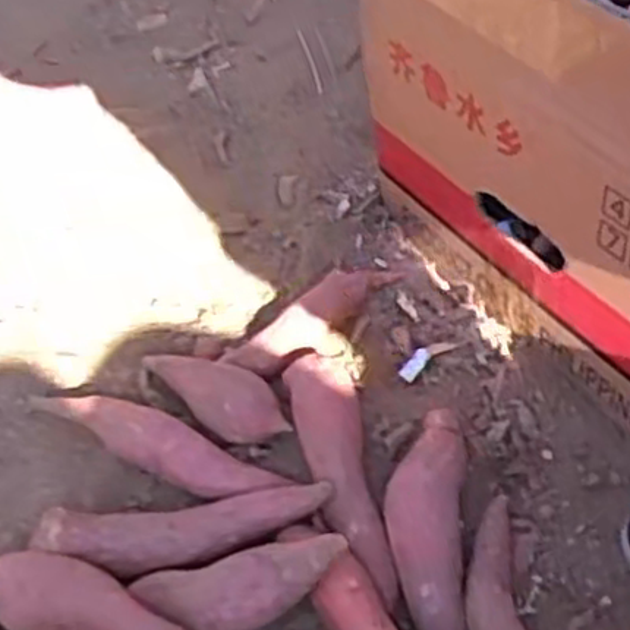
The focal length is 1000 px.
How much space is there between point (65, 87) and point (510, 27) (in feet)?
1.359

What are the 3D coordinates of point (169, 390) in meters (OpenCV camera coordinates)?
(-0.087, 0.045, 0.613)

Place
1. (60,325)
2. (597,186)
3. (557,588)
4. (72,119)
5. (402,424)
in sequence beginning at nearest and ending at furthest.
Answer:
(597,186) < (557,588) < (402,424) < (60,325) < (72,119)

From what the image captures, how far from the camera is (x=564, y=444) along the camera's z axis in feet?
1.885

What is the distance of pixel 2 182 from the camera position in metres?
0.711

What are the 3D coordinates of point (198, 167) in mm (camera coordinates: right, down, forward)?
(-84, -107, 729)

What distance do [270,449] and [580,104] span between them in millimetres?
265

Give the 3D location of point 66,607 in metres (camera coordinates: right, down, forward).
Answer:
(-0.117, 0.138, 0.487)

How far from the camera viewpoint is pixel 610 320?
538 millimetres

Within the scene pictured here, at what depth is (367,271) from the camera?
66.5cm

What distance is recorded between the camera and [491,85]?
51.2 cm

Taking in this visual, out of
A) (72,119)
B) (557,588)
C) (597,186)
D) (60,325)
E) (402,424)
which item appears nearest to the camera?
(597,186)

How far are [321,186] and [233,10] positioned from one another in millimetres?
191

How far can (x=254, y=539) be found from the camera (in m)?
0.536

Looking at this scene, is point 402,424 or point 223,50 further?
point 223,50

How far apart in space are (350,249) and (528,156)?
193mm

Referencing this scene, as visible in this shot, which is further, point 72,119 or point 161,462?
point 72,119

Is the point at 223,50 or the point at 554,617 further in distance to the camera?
the point at 223,50

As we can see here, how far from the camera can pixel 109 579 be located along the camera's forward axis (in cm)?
50.6

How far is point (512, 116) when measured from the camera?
0.511 meters

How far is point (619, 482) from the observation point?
56.6cm

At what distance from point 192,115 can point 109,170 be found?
0.078 m

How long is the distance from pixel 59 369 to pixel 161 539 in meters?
0.158
